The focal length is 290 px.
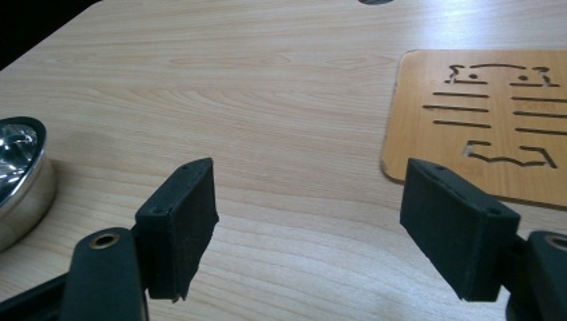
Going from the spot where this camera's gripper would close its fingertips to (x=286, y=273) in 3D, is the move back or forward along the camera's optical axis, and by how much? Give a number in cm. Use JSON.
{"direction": "forward", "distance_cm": 4.9}

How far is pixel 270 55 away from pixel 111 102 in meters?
0.18

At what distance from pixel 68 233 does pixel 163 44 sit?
267mm

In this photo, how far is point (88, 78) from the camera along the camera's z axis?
0.37 m

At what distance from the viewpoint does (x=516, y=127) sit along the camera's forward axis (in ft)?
0.61

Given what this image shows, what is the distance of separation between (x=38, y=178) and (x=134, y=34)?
298 millimetres

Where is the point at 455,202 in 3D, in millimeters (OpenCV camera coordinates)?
(44, 11, 75)

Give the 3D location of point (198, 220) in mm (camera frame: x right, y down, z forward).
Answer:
(-24, 17, 83)

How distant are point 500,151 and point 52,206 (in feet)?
1.08

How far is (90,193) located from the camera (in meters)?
0.24

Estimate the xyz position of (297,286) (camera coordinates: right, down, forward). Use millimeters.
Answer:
(8, 68, 156)

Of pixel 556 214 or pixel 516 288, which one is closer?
pixel 516 288

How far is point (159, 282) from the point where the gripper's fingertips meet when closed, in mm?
62

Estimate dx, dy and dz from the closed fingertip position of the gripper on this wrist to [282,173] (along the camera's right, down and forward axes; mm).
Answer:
(-9, 3, 94)

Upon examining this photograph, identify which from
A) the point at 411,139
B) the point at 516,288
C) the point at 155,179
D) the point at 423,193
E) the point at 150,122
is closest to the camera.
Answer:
the point at 516,288

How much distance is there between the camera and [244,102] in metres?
0.27

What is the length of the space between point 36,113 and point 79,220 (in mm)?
210

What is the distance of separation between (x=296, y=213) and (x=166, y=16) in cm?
41.2

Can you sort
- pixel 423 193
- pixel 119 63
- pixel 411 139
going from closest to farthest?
pixel 423 193
pixel 411 139
pixel 119 63

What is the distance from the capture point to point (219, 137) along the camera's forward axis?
244 mm

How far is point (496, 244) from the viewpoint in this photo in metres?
0.07

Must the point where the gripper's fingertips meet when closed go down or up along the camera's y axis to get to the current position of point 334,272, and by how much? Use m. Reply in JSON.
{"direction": "down", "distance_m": 0.054}

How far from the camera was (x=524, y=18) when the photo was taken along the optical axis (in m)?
0.26

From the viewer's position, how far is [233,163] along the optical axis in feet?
0.73

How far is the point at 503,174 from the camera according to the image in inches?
6.61

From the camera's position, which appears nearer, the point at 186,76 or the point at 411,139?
the point at 411,139
